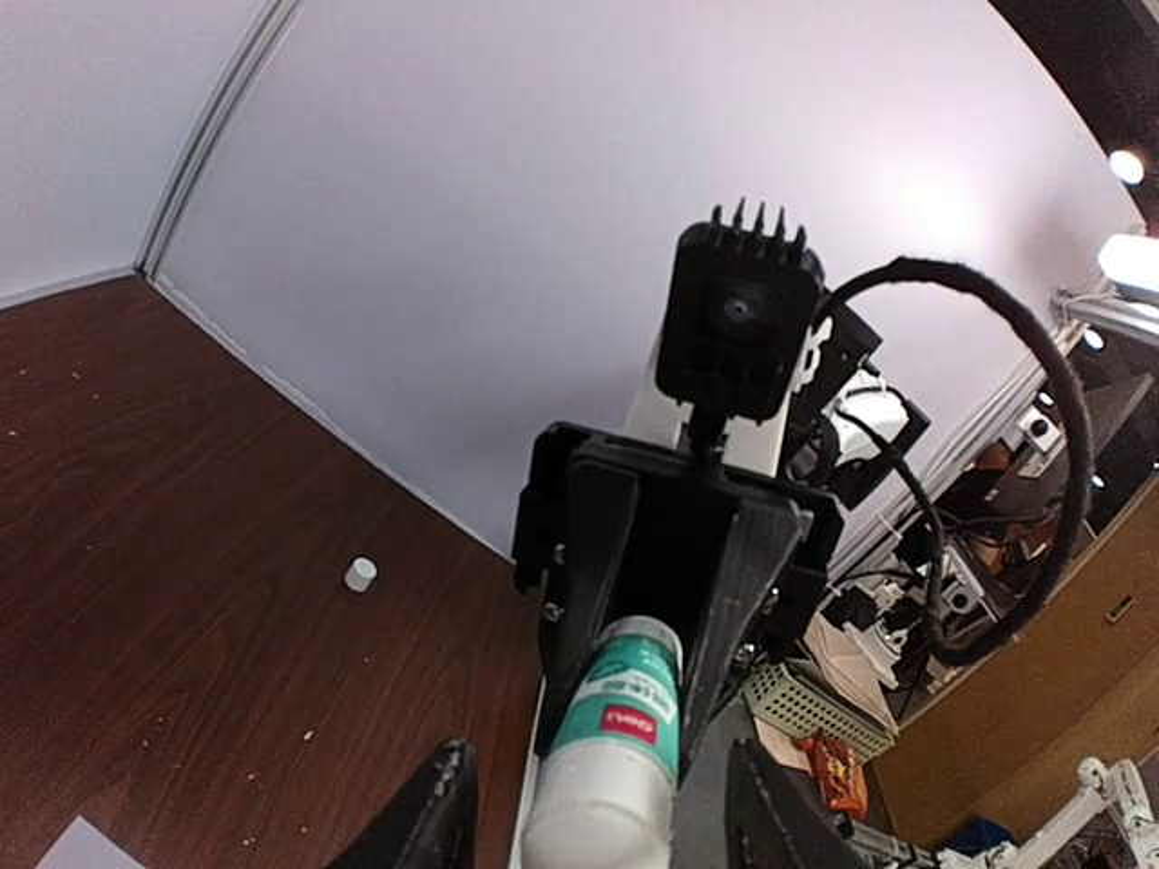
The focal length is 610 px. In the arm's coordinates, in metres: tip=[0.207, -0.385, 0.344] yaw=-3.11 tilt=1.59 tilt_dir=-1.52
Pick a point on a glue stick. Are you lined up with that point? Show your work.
Glue stick: pixel (605, 792)
Where the gripper would land if it went straight down: (601, 769)
Gap right in the image ≈ -0.006 m
Gap up in the image ≈ -0.013 m
Image right, in the arm's axes = (cos(yaw), sin(yaw)) = (cos(-3.11), sin(-3.11)) = (-1.000, -0.032)
Image up, in the arm's axes = (-sin(yaw), cos(yaw)) = (0.032, -1.000)
Move = gap right × image right + gap up × image up = -0.006 × (-1.000, -0.032) + (-0.013) × (0.032, -1.000) = (0.006, 0.013) m
New position = tip + move = (0.207, -0.385) + (0.006, 0.013) = (0.213, -0.372) m
Distance to move = √(0.006² + 0.013²) = 0.014 m
Lined up (within 0.02 m)? 0.014 < 0.02, so yes
